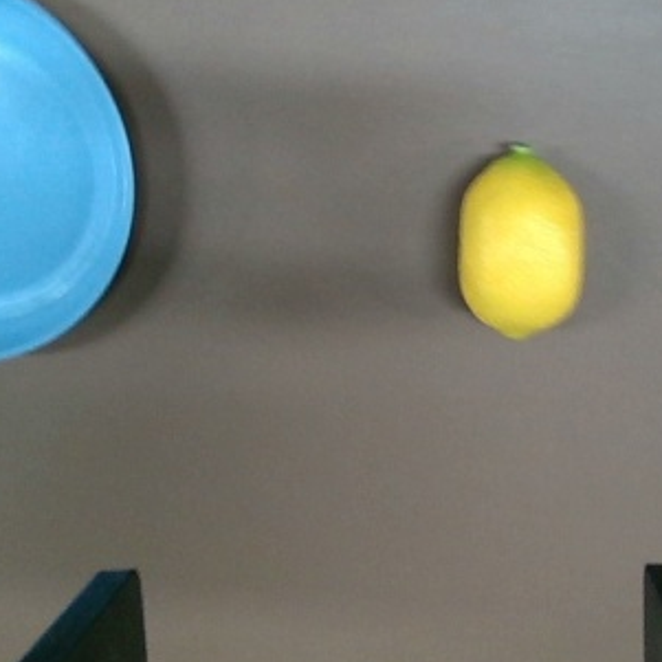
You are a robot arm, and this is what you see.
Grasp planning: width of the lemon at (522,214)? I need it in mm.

56

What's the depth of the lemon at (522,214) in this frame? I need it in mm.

382

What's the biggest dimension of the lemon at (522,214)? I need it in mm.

91

